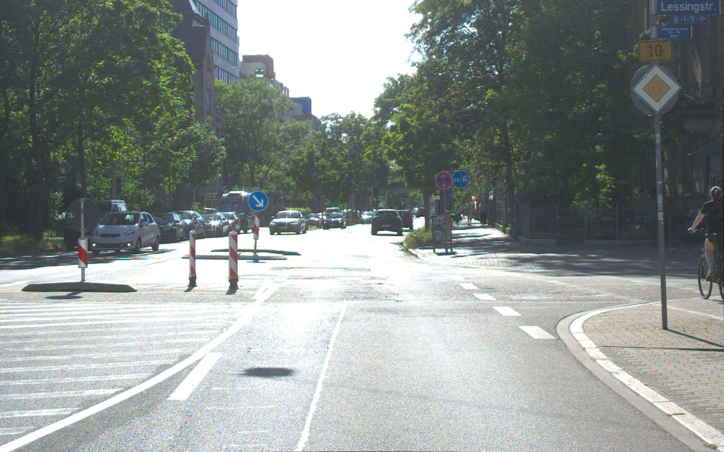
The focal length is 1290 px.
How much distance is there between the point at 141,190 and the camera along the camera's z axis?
7912cm

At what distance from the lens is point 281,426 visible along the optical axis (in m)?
8.85

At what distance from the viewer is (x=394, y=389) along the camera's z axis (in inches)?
419

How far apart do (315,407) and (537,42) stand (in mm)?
38844

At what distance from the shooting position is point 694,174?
155ft

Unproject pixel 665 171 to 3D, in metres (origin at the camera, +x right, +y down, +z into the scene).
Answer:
(13.07, -2.10, 55.15)

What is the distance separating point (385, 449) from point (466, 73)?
49.1m

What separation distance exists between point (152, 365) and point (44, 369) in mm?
985

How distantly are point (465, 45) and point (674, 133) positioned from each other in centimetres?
964

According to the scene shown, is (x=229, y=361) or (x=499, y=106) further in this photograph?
(x=499, y=106)

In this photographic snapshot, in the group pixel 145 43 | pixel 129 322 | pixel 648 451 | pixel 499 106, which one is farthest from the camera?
pixel 499 106

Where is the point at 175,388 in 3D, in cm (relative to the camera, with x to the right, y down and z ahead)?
(-148, 134, 1040)

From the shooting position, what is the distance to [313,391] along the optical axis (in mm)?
10334

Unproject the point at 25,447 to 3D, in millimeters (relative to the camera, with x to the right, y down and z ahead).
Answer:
(-2045, 1376, 7904)

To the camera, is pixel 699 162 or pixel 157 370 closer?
pixel 157 370

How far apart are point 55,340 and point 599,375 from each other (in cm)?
604

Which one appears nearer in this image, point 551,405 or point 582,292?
point 551,405

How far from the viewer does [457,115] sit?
187 ft

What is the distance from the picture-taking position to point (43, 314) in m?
17.4

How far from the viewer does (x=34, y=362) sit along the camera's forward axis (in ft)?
39.8

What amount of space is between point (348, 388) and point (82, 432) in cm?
268

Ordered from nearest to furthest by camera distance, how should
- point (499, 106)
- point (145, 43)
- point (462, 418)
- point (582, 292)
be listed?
point (462, 418) < point (582, 292) < point (145, 43) < point (499, 106)

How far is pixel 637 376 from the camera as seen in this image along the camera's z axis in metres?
11.6
